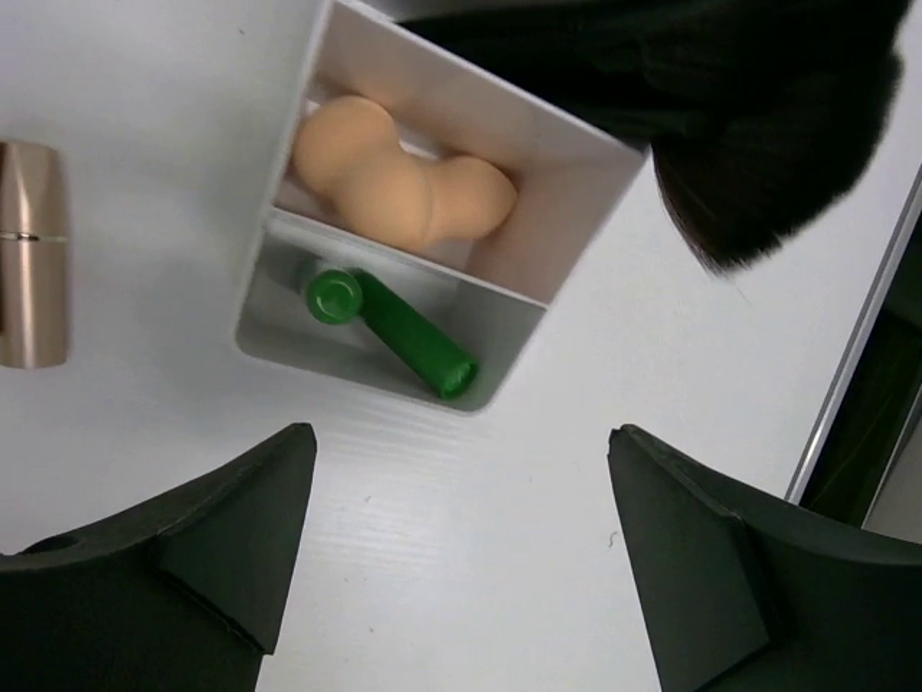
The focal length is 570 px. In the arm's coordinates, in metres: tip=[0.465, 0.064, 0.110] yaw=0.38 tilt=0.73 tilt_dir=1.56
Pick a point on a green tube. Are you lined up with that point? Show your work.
Green tube: at (389, 329)
Where the gripper would land if lowered straight down: (399, 373)
Offset right in the image ≈ -0.002 m
Offset up in the image ≈ 0.016 m
Image right, in the arm's axes = (cos(yaw), sin(yaw)) = (cos(0.38), sin(0.38)) = (0.929, 0.371)
Image up, in the arm's axes = (-sin(yaw), cos(yaw)) = (-0.371, 0.929)
Move = offset right * image right + offset up * image up = -0.002 * (0.929, 0.371) + 0.016 * (-0.371, 0.929) = (-0.008, 0.014) m
Target = tip + move = (0.465, 0.064) + (-0.008, 0.014) = (0.457, 0.078) m
Distance to move = sqrt((-0.008)^2 + 0.014^2) = 0.016 m
Lined up (within 0.02 m)? 0.016 < 0.02, so yes
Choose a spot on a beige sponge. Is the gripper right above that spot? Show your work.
Beige sponge: at (404, 180)
Where the gripper would land if lowered straight down: (399, 373)
Offset right in the image ≈ -0.001 m
Offset up in the image ≈ 0.069 m
Image right, in the arm's axes = (cos(yaw), sin(yaw)) = (cos(0.38), sin(0.38)) = (0.929, 0.371)
Image up, in the arm's axes = (-sin(yaw), cos(yaw)) = (-0.371, 0.929)
Move = offset right * image right + offset up * image up = -0.001 * (0.929, 0.371) + 0.069 * (-0.371, 0.929) = (-0.027, 0.064) m
Target = tip + move = (0.465, 0.064) + (-0.027, 0.064) = (0.438, 0.128) m
Distance to move = sqrt((-0.027)^2 + 0.064^2) = 0.069 m
Lined up (within 0.02 m)? 0.069 >= 0.02, so no
